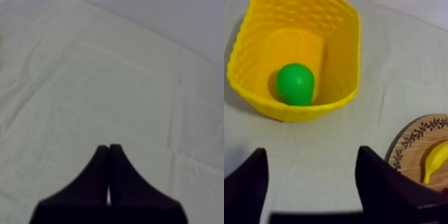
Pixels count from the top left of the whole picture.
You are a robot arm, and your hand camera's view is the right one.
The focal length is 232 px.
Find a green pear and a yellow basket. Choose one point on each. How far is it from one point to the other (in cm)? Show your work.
Green pear: pixel (295, 84), depth ~ 38.2 cm
Yellow basket: pixel (245, 56), depth ~ 36.2 cm
Offset in the image plane ~ 9.4 cm
Depth offset = 38.2 - 36.2 = 2.0 cm
Straight-line distance = sqrt(offset in the image plane**2 + depth offset**2) = sqrt(9.4**2 + 2.0**2) = 9.6 cm
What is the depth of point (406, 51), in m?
0.515
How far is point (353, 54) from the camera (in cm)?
36.1
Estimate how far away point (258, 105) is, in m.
0.326
